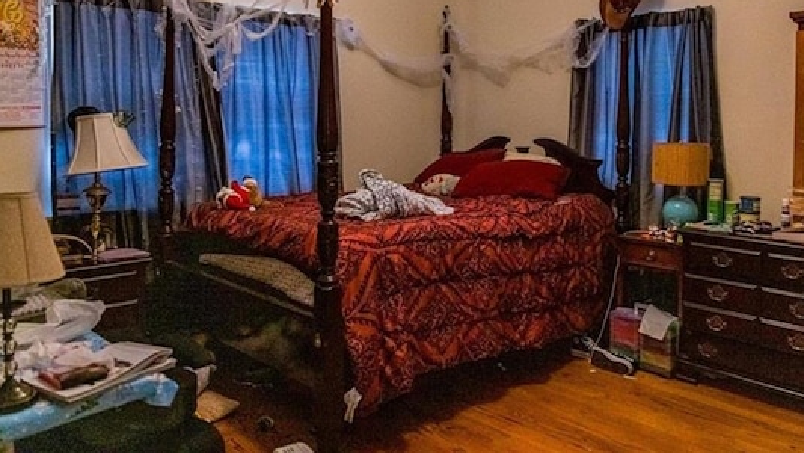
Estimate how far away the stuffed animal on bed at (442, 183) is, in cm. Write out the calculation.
Edge pixels: (420, 184), (454, 188)
True span ≈ 22.1 cm
Apparent span = √((454 - 420)² + (188 - 184)²) = 34 px
Focal length ≈ 670 px
Depth = focal length × true span / apparent span = 670 × 22.1 / 34 = 435.5 cm
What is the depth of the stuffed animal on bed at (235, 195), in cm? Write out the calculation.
Edge pixels: (215, 195), (253, 195)
True span ≈ 19.2 cm
Apparent span = 253 - 215 = 38 px
Depth = focal length × true span / apparent span = 670 × 19.2 / 38 = 338.5 cm
